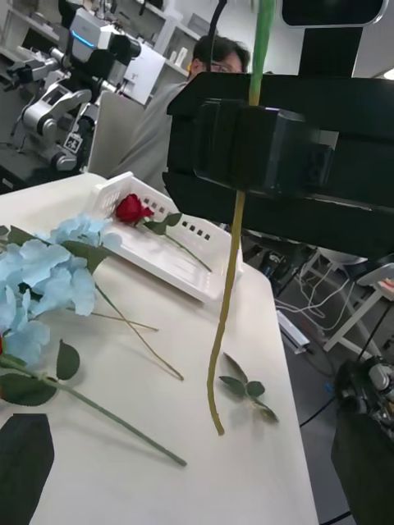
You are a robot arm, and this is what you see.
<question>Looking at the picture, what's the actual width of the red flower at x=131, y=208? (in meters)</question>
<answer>0.065 m.</answer>
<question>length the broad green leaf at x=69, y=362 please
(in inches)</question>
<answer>1.6 in.</answer>
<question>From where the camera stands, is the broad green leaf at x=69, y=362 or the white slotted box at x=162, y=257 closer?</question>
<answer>The broad green leaf.</answer>
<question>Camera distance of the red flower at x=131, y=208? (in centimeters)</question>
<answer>83.3 cm.</answer>
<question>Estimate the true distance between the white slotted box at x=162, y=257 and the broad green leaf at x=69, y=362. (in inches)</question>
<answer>17.9 in.</answer>
